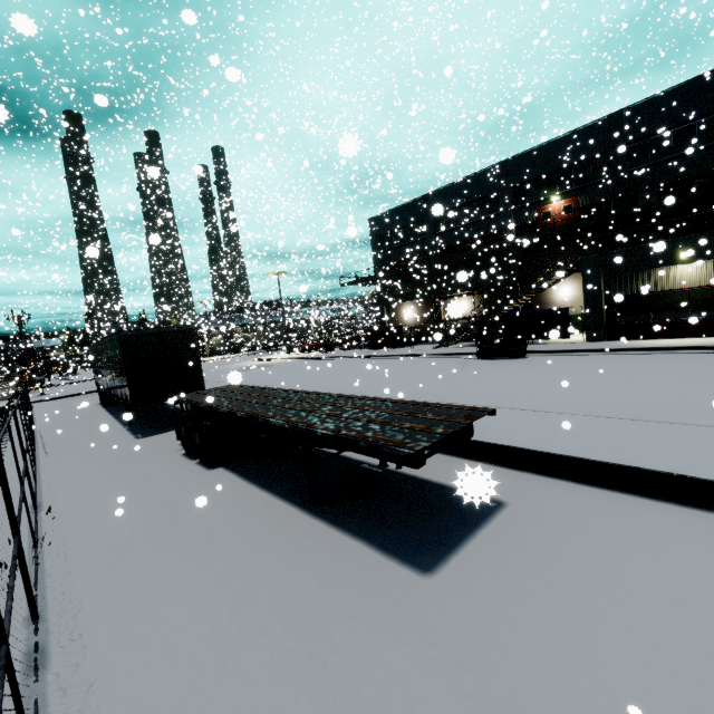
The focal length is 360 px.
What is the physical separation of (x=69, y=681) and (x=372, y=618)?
2.84 m

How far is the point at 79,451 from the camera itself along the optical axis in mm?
12016

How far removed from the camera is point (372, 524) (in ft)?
18.8

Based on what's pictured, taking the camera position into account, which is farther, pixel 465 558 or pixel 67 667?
pixel 465 558

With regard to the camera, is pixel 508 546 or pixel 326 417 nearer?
pixel 508 546

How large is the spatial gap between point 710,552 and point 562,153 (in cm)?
3151

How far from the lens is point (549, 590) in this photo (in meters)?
3.98

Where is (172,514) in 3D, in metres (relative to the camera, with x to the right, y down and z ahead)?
(-3.51, 3.00, 6.79)

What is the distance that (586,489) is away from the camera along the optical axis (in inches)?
236

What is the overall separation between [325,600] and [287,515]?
240 cm

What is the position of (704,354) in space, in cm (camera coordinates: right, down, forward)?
(1424, -11, 1463)

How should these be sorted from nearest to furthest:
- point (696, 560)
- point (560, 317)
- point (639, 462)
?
point (696, 560) < point (639, 462) < point (560, 317)

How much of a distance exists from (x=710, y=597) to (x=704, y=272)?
1988cm

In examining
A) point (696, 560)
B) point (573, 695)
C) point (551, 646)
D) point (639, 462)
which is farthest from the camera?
point (639, 462)

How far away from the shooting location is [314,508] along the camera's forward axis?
652 cm

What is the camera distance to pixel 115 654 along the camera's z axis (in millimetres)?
3484

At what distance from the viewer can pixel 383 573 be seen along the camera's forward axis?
15.1 ft

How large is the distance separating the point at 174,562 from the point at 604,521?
20.2 feet

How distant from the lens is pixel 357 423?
5.89 m

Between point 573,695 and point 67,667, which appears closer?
point 573,695

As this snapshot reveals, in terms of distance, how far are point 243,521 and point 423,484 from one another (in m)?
3.36

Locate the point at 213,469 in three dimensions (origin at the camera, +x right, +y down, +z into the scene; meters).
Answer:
(-3.68, 2.88, 9.16)

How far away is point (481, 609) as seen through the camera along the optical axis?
3.85 meters
